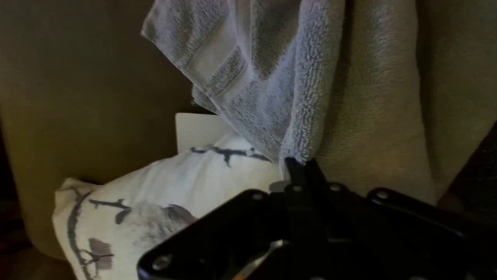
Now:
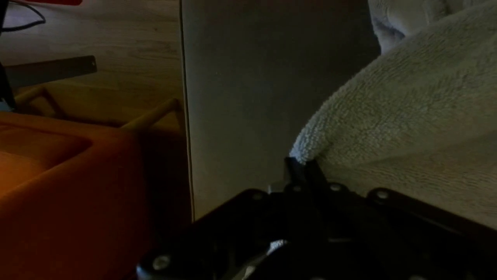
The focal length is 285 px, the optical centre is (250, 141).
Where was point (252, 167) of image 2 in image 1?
[59, 52]
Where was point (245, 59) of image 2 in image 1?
out of view
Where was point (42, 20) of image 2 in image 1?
out of view
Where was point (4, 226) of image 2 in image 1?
out of view
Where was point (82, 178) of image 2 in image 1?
out of view
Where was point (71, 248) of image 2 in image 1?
out of view
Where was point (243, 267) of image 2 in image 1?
on the gripper
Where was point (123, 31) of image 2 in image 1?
out of view
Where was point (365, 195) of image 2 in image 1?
on the gripper
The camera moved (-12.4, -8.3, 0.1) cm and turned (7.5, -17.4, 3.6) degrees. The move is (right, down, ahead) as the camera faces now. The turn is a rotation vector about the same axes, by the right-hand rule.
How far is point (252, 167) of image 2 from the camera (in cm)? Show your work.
Same point in image 1: (59, 52)
Lens distortion: small
Without the rotation = (59, 52) rotated by (-7.5, 17.4, -3.6) degrees = (166, 108)
Parallax in x = 166 − 252 = -86 px
Pixels from centre = 166 − 250 = -84 px
Depth = (focal length × move right − pixels from centre × move ahead) ÷ parallax = (285 × (-12.4) − (-84) × 0.1) ÷ (-86) = (-3534 − (-8.4)) ÷ (-86) = -3525.6 ÷ (-86) = 41.0 cm
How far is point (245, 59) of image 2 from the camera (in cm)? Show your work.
Same point in image 1: out of view, so can't triangulate
Depth by eye ≈ 35.6 cm
